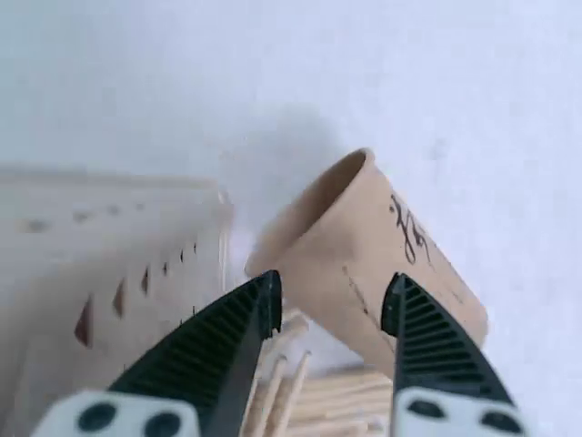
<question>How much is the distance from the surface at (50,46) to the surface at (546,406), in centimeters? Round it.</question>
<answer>33 centimeters.</answer>
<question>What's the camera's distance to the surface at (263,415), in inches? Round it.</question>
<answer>9 inches.</answer>
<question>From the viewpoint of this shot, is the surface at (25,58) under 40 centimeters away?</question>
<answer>Yes.</answer>
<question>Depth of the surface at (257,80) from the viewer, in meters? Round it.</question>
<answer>0.21 meters.</answer>
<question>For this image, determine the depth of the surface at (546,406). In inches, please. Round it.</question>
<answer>9 inches.</answer>
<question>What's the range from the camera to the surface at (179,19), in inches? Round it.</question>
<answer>8 inches.</answer>
